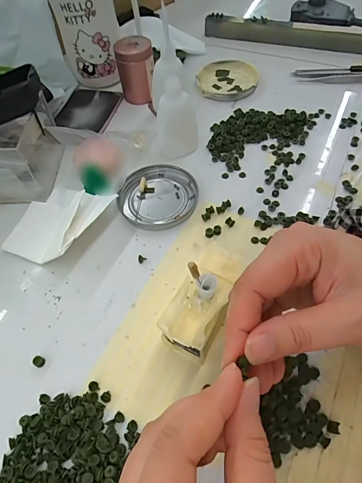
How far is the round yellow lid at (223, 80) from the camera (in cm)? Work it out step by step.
Edges: (195, 79), (259, 79)
True size ≈ 8.3 cm
Size in the image = 259 − 195 = 64 px
Focal length ≈ 330 px
Depth = focal length × true size ÷ size in the image = 330 × 8.3 ÷ 64 = 42.8 cm
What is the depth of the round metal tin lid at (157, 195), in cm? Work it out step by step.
Edges: (116, 198), (198, 198)
True size ≈ 8.2 cm
Size in the image = 198 − 116 = 82 px
Depth = focal length × true size ÷ size in the image = 330 × 8.2 ÷ 82 = 33.0 cm
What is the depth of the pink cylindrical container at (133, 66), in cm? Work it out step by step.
Edges: (130, 36), (143, 105)
True size ≈ 8.6 cm
Size in the image = √((143 − 130)² + (105 − 36)²) = 70 px
Depth = focal length × true size ÷ size in the image = 330 × 8.6 ÷ 70 = 40.5 cm
